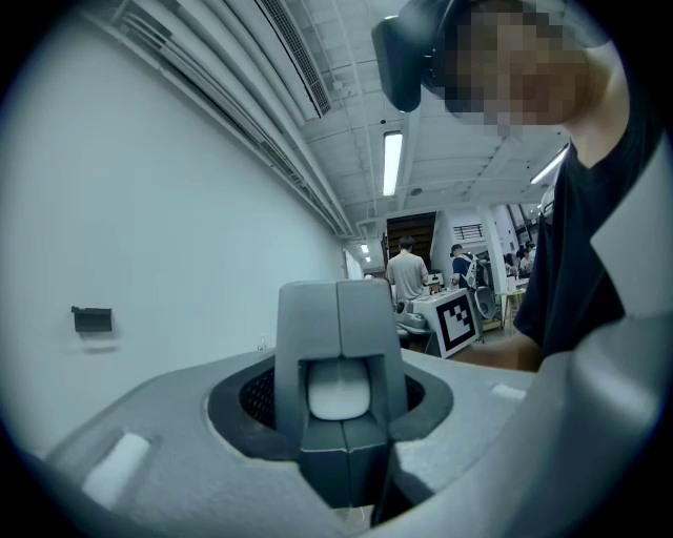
Measured from the camera, pixel (211, 319) is 82 centimeters away.
As for pixel (448, 235) and pixel (262, 255), the farther away is pixel (448, 235).
The camera sees pixel (424, 142) at a depth of 163 centimeters.
In this image, the depth of pixel (347, 201) is roughly 306 centimeters.
In the real scene, pixel (262, 255) and pixel (448, 235) are separated by 379 centimeters, point to point.
